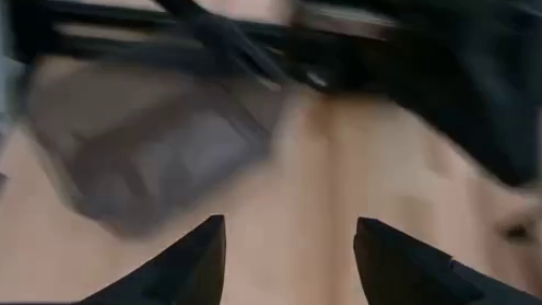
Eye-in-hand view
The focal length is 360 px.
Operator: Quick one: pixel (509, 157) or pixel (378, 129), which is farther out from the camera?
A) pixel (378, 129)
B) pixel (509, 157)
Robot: A)
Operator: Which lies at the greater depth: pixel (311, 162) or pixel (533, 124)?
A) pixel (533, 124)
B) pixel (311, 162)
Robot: B)
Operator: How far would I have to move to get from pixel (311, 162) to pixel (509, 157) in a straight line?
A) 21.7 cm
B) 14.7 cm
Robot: A)
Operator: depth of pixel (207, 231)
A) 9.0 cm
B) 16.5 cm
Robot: A)
